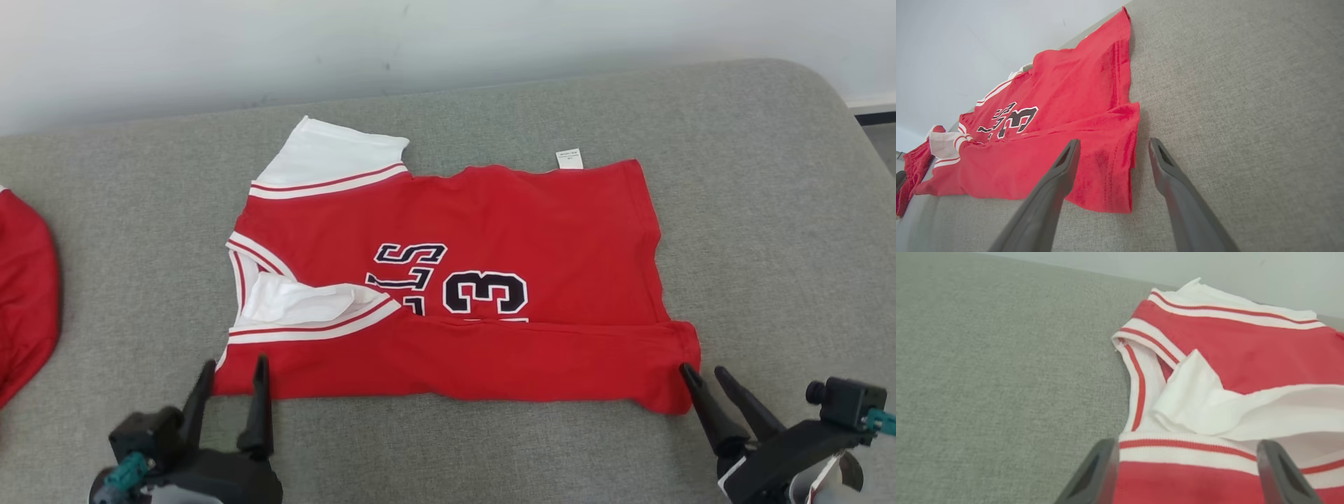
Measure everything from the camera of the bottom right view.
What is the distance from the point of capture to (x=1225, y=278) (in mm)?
529

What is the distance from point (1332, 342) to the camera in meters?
0.267

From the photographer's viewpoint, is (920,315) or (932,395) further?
(920,315)

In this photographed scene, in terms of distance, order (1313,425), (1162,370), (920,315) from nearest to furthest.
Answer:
1. (1313,425)
2. (1162,370)
3. (920,315)

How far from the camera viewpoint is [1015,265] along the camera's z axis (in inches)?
13.15

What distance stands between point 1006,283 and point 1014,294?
0.82 inches

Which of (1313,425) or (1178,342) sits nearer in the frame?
(1313,425)

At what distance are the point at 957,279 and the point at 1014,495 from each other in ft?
0.670

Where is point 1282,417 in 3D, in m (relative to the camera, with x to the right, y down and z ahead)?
(0.075, 0.018, 0.151)

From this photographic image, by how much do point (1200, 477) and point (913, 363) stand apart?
16.0 centimetres

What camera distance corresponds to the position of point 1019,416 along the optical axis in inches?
6.82

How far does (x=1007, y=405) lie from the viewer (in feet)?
0.584

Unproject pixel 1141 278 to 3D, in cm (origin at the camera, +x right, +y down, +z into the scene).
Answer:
(3.3, -14.8, 53.4)

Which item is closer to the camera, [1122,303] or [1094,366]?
[1094,366]

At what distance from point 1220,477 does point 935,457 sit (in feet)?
0.383

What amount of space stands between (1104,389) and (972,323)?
0.330 feet

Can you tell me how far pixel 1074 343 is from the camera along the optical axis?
0.752ft

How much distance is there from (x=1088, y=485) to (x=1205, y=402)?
0.315 ft

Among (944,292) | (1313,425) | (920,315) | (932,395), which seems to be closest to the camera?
(1313,425)

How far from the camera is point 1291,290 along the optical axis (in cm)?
53.7

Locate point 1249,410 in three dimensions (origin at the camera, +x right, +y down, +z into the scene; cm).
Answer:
(5.9, 1.5, 15.3)

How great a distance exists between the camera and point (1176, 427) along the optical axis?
15.1cm

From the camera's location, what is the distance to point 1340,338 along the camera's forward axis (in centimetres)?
27.6
